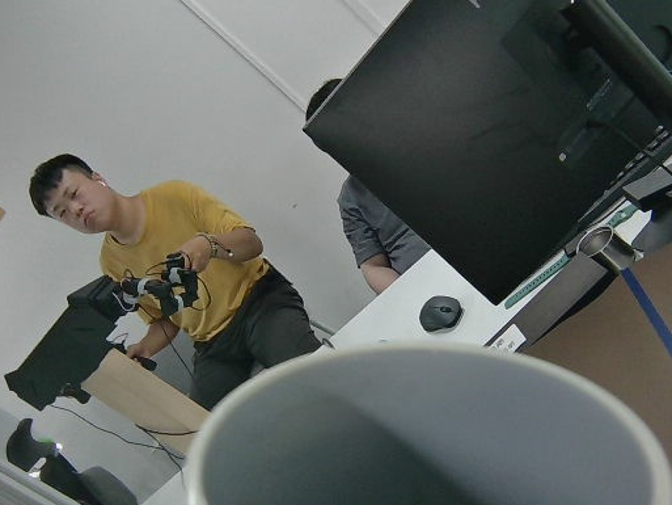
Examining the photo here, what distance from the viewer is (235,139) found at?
260.2cm

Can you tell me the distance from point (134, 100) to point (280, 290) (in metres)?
1.111

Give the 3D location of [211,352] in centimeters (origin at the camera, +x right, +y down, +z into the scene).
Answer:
(-41.3, 33.2, 202.5)

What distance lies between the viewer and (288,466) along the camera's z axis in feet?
0.435

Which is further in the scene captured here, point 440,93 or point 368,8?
point 368,8

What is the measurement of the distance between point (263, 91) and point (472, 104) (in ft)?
6.439

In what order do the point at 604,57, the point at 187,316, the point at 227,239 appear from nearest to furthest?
the point at 604,57 → the point at 227,239 → the point at 187,316

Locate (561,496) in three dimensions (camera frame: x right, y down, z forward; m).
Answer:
(0.048, 0.052, 0.126)

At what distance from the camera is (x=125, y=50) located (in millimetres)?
2453

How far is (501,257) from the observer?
70.8 centimetres

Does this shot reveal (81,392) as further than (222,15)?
No

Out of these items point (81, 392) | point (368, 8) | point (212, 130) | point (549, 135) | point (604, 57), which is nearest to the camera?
point (604, 57)

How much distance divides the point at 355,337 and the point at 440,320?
0.366 m

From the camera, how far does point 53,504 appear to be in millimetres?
855

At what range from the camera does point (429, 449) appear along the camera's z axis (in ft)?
0.471

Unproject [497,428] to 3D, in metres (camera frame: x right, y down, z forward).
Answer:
(0.036, 0.040, 0.135)

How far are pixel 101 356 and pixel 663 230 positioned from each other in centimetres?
132.3

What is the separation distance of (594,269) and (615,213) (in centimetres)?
21.0

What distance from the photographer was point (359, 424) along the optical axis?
14.1 cm

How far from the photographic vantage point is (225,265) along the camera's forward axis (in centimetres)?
202.0

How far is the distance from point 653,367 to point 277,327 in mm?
1448

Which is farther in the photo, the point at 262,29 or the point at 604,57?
the point at 262,29

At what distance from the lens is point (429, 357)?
137mm
